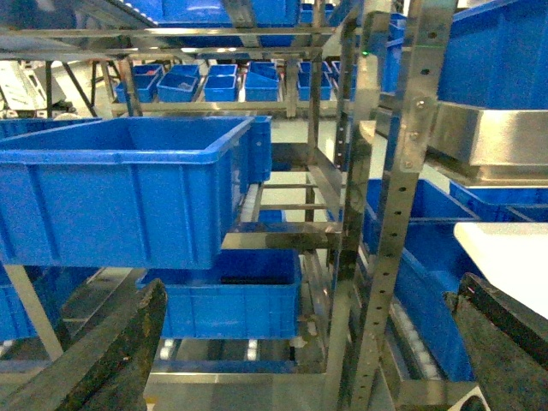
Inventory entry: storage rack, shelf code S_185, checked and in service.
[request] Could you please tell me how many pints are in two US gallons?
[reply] There are 16 US pints in two US gallons.
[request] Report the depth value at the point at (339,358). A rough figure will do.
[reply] It's about 824mm away.
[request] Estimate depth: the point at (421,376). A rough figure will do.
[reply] Its depth is about 758mm.
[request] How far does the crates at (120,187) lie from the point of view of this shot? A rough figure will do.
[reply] About 448mm from the camera.
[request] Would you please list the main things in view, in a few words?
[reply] Blue bins, metal racks, gripper fingers
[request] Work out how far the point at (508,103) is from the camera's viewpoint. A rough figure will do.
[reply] 509mm.
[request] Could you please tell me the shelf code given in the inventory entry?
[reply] S_185
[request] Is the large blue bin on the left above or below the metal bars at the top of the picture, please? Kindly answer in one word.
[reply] Below
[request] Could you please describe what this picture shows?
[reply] The picture shows metal racks holding blue plastic bins, with dark gripper fingers visible at the lower edges.
